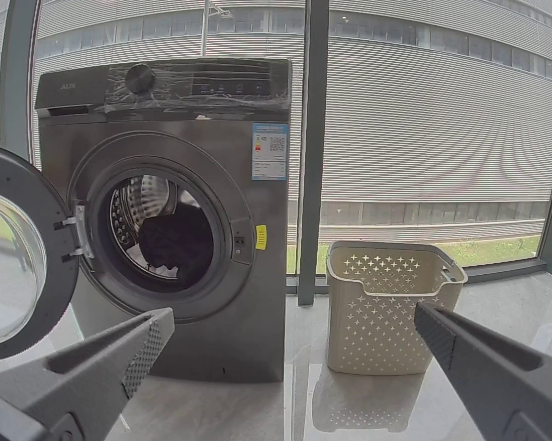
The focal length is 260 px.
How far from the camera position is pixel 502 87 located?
876 millimetres

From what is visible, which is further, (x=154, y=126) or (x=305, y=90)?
(x=305, y=90)

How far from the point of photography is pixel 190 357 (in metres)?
0.678

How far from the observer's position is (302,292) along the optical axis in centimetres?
107.7

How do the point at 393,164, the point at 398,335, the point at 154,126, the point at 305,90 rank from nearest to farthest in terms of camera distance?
the point at 154,126 → the point at 398,335 → the point at 305,90 → the point at 393,164

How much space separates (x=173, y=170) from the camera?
510 millimetres

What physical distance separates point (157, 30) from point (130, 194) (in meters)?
0.799

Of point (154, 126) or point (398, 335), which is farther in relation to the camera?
point (398, 335)

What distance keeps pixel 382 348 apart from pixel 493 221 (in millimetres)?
991

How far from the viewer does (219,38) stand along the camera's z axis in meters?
0.895

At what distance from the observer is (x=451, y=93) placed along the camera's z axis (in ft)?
2.966

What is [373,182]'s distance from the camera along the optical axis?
1050 mm

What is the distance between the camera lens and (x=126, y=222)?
67.9 centimetres

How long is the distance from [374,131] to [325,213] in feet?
1.312

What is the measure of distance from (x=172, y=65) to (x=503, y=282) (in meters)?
1.696

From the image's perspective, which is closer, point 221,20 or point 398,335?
point 398,335

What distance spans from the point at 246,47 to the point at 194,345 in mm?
1052

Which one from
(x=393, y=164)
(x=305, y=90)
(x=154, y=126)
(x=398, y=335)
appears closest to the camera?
(x=154, y=126)

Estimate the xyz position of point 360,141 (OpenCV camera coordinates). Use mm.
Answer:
(343, -313, 991)

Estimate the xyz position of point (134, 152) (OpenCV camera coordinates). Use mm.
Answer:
(-296, -132, 496)

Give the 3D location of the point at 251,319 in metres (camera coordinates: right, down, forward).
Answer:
(-0.061, 0.242, 0.629)

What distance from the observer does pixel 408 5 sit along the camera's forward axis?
76.7 cm

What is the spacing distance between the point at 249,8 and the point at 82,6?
0.865 m
